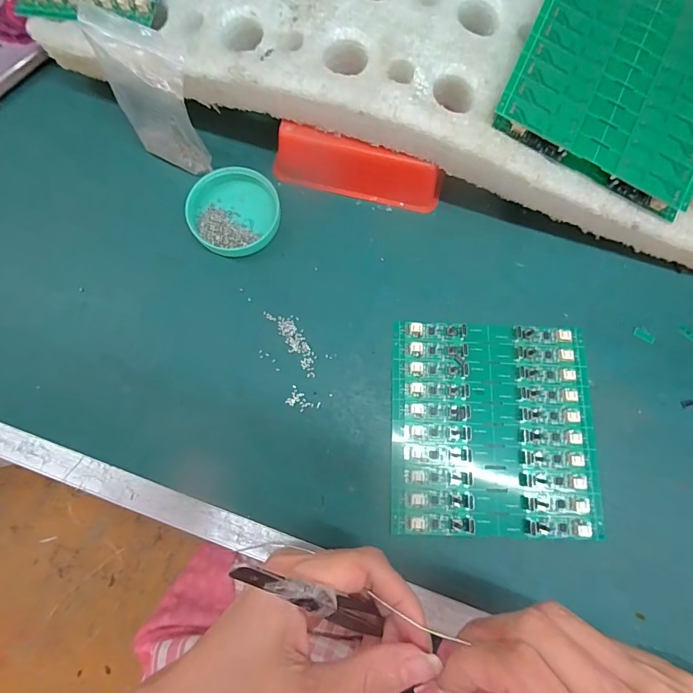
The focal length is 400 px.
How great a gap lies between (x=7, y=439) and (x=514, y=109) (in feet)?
1.236

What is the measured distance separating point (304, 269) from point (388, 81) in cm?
12.9

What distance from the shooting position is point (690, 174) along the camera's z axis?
0.249 m

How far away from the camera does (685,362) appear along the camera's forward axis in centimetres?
28.1

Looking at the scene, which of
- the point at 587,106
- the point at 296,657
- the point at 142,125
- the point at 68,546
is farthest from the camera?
the point at 68,546

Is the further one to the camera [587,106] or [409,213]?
[409,213]

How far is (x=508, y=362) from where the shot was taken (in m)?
0.278

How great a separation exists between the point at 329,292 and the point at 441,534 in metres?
0.177

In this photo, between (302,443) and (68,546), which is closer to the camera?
(302,443)

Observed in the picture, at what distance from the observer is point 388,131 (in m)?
0.255

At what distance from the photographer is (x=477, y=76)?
252mm

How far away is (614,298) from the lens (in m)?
0.293

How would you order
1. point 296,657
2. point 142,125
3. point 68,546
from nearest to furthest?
point 296,657
point 142,125
point 68,546

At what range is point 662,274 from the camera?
0.298 m

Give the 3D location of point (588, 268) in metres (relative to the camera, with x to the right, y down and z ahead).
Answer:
(0.181, -0.058, 0.299)

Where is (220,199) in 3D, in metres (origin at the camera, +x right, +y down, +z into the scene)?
(-0.095, -0.111, 0.304)

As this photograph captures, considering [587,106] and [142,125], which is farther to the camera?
[142,125]

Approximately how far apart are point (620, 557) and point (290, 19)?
397mm

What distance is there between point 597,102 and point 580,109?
0.043ft

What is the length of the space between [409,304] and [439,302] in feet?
0.074

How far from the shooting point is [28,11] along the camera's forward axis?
28.0 cm

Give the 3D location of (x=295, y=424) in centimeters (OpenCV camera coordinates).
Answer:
(-3.4, 5.2, 26.7)

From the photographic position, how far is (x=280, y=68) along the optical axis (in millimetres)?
248
